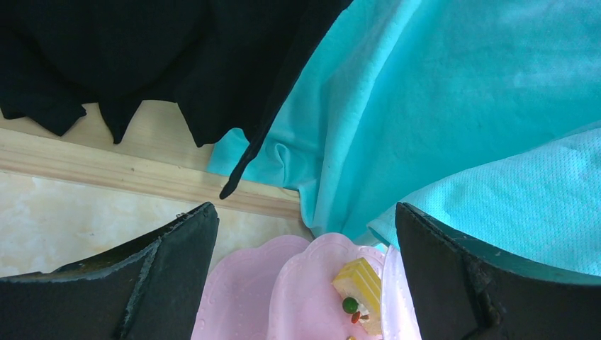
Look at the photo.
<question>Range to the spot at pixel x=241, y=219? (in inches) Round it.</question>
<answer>approx. 16 in</answer>
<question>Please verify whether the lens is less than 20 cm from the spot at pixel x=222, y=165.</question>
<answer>nope</answer>
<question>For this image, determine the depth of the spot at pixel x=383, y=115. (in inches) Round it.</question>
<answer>approx. 13 in</answer>
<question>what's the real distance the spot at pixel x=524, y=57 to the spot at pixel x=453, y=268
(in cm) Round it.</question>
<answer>approx. 19 cm</answer>
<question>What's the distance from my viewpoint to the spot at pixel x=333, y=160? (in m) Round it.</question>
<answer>approx. 0.36 m</answer>
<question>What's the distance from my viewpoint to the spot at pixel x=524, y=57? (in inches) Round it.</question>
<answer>approx. 8 in</answer>
